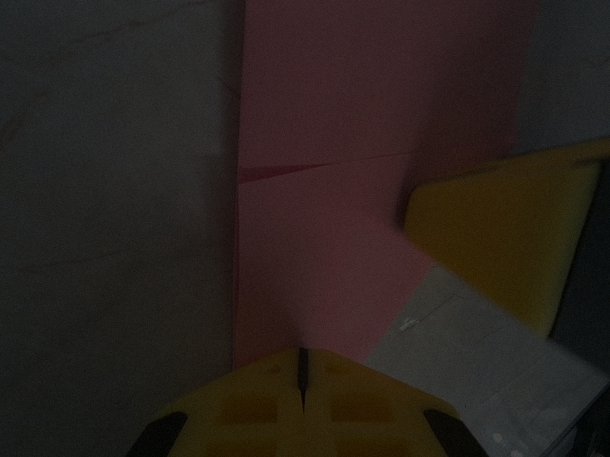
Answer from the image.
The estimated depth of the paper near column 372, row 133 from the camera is 8.7 centimetres.
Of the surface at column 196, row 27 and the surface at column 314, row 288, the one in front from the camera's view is the surface at column 196, row 27.
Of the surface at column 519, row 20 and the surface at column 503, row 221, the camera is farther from the surface at column 519, row 20.
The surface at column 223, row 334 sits 7.9 centimetres from the camera.
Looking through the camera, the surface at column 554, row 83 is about 12.9 centimetres away.
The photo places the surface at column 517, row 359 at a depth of 17.8 centimetres.
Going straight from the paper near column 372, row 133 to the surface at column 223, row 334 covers 5.6 centimetres.
